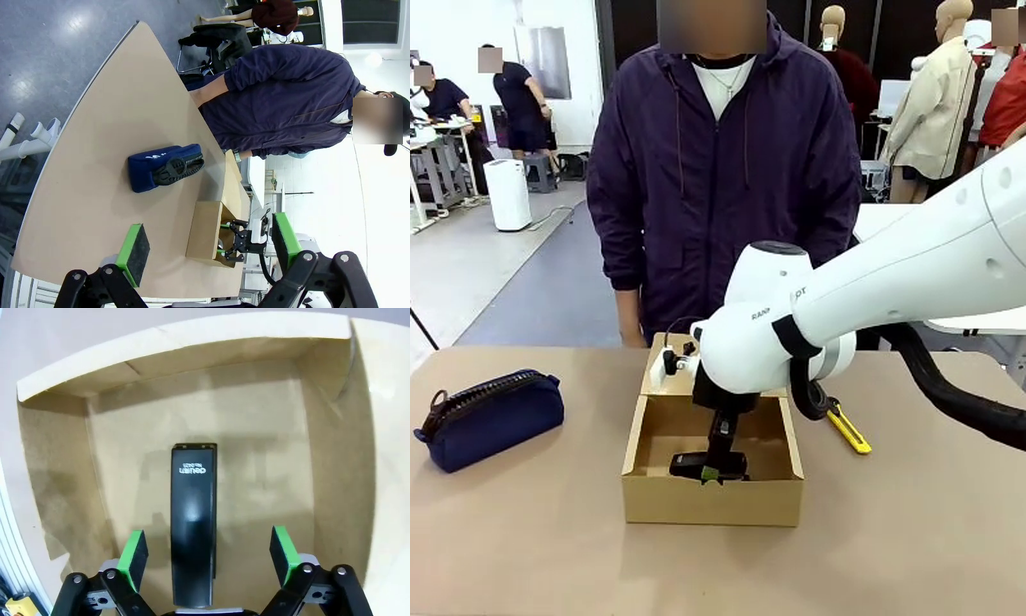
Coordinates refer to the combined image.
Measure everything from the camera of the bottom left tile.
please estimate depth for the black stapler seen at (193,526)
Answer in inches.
approximately 5.3 in
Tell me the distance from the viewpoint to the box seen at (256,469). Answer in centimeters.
approximately 18.1 cm
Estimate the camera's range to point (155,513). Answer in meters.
approximately 0.189 m
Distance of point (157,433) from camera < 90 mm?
no
